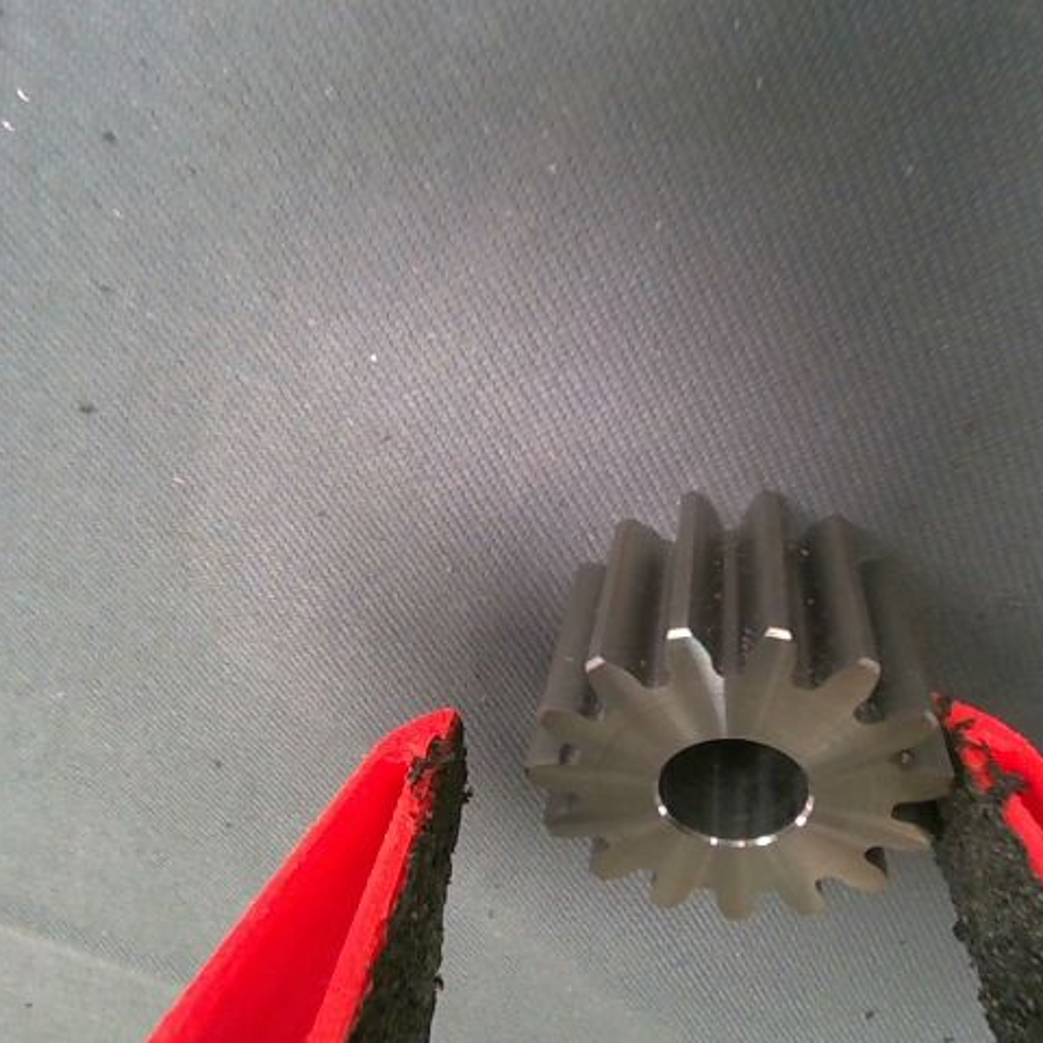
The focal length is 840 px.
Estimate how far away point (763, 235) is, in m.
0.075
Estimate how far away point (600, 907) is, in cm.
13.1
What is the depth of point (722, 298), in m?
0.078
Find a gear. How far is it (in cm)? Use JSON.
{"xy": [735, 718], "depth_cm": 7.5}
